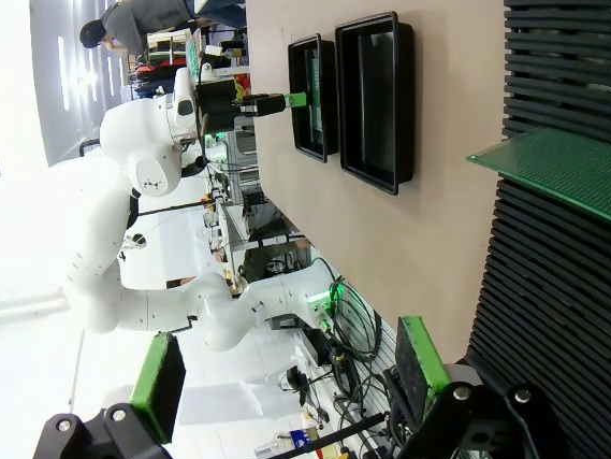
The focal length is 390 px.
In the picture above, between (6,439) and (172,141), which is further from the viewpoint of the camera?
(6,439)

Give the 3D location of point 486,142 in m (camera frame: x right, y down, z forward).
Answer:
(0.152, -0.073, 0.296)

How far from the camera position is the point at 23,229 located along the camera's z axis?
3430 millimetres

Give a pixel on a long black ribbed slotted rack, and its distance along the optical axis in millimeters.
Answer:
(575,40), 173 millimeters

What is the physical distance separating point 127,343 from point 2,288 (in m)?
1.777

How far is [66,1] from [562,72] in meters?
5.823

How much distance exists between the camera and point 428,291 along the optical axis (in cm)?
42.2

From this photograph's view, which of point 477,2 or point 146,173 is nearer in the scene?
point 477,2

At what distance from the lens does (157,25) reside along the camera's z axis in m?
2.224

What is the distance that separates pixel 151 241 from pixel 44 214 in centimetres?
177.2

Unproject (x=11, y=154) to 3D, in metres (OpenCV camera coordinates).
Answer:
(-3.037, -0.780, 3.149)

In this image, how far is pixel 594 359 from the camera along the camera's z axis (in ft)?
0.654

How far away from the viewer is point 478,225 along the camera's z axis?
0.327 m

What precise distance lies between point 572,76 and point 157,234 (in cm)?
286.7

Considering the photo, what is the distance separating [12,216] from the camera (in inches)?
131.52

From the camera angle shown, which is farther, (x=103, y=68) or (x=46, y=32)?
(x=103, y=68)

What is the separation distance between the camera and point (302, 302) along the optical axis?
3.514ft

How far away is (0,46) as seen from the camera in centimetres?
271.0
